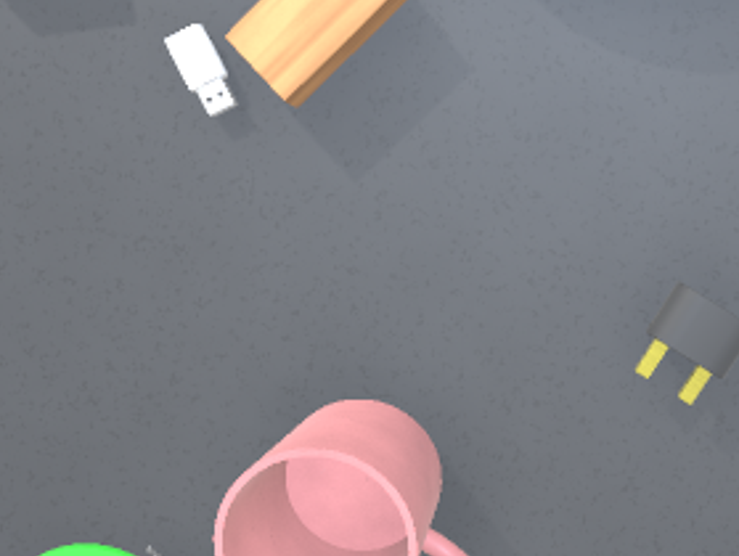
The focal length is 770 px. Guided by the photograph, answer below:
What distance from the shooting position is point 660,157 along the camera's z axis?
0.318m

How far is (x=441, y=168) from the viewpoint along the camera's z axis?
13.35 inches

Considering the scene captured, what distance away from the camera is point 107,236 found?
37.3 cm

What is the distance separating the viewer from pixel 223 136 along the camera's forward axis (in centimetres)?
35.8

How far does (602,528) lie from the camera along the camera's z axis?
33.5 cm

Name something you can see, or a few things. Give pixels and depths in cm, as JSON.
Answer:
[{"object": "USB stick", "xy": [202, 67], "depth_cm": 35.0}, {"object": "charger", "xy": [695, 337], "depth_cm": 29.6}, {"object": "mug", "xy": [345, 522], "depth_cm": 35.6}, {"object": "block", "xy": [319, 11], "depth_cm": 32.7}]

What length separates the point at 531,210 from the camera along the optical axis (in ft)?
1.089

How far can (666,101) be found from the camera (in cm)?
31.6
